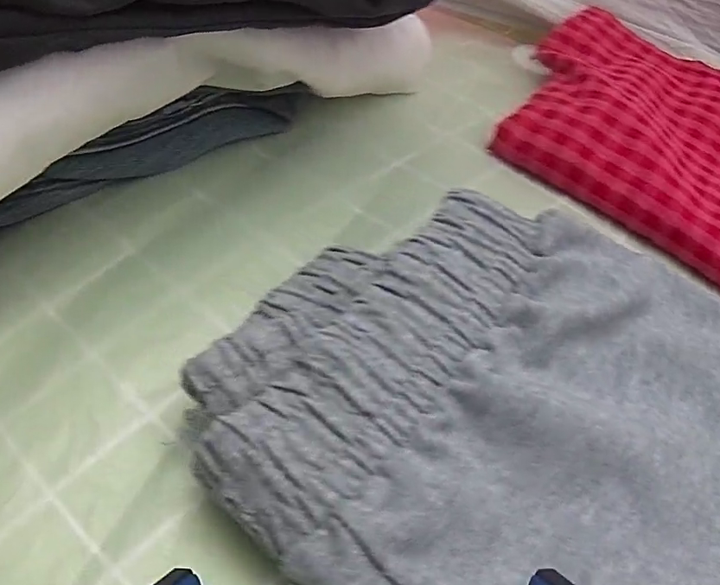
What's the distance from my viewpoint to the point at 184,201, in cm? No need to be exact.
approximately 30 centimeters
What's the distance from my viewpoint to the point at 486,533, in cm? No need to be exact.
approximately 18 centimeters
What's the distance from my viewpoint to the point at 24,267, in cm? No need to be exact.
approximately 27 centimeters
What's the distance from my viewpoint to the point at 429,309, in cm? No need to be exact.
approximately 22 centimeters
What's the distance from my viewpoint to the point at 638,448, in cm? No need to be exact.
approximately 22 centimeters
